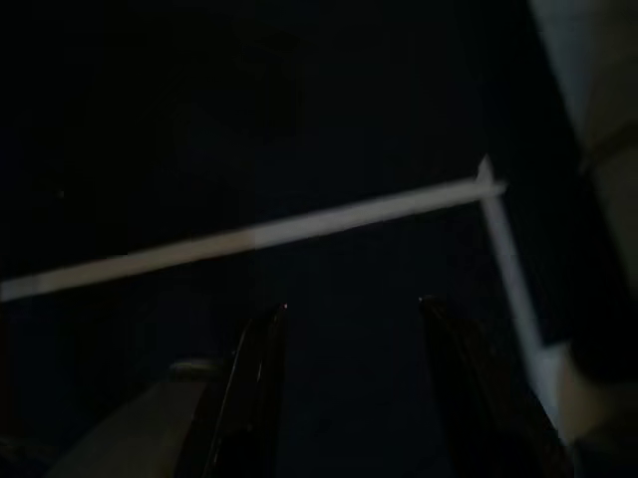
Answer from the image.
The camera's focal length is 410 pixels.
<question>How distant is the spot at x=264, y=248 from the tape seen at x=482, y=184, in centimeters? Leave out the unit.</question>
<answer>34.4</answer>
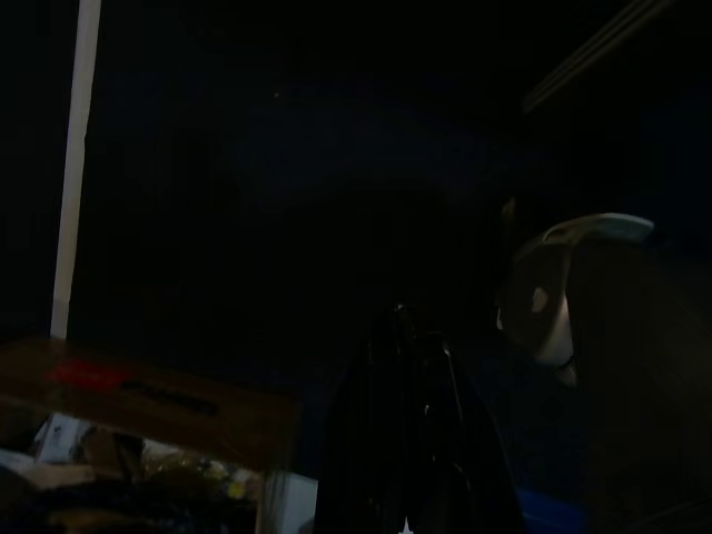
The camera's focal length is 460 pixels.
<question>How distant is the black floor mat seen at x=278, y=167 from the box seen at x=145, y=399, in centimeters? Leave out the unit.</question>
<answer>33.5</answer>
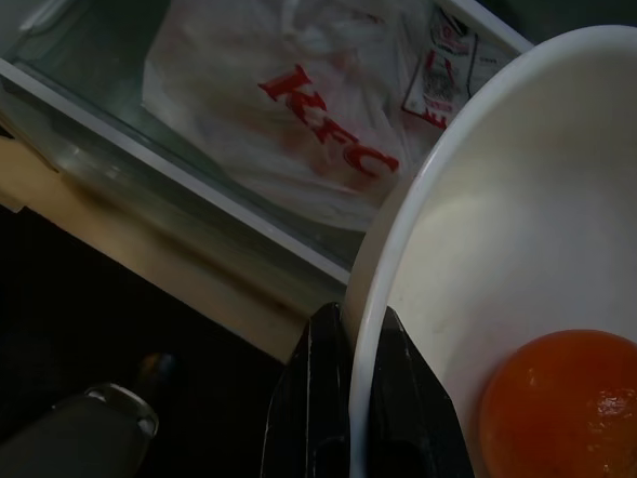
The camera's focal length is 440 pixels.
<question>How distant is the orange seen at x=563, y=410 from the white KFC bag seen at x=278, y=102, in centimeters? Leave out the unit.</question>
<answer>23.5</answer>
